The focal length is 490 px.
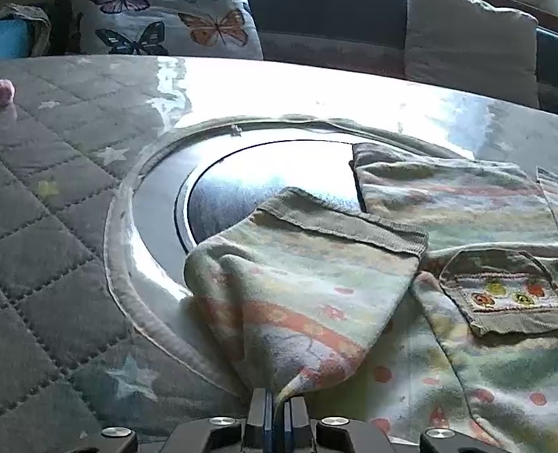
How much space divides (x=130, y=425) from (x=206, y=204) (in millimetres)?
166

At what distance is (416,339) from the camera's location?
0.674 feet

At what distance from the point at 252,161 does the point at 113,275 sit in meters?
0.160

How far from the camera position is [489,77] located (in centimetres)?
175.3

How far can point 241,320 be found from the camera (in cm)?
19.7

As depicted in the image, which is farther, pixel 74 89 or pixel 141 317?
pixel 74 89

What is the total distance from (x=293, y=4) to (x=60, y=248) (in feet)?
5.680

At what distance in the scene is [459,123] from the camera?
504mm

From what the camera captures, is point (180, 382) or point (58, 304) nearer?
point (180, 382)

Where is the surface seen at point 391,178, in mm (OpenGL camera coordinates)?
(86, 37, -365)

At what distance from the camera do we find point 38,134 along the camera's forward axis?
360mm

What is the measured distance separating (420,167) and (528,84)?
5.765 ft

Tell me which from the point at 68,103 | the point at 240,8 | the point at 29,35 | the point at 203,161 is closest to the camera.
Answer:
the point at 203,161

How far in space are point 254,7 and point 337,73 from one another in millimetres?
1320

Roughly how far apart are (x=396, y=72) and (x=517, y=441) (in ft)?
6.131

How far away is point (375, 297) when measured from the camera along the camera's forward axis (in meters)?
0.214

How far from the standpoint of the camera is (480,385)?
0.184 meters

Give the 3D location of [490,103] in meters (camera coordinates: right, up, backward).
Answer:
(0.287, 0.175, -0.606)

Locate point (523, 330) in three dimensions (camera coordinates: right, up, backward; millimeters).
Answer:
(121, -49, -215)

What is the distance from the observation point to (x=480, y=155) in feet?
1.430

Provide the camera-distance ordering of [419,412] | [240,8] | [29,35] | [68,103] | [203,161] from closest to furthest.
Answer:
[419,412] < [203,161] < [68,103] < [29,35] < [240,8]

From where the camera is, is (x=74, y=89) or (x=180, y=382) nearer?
(x=180, y=382)

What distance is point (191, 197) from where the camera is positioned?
1.018 feet
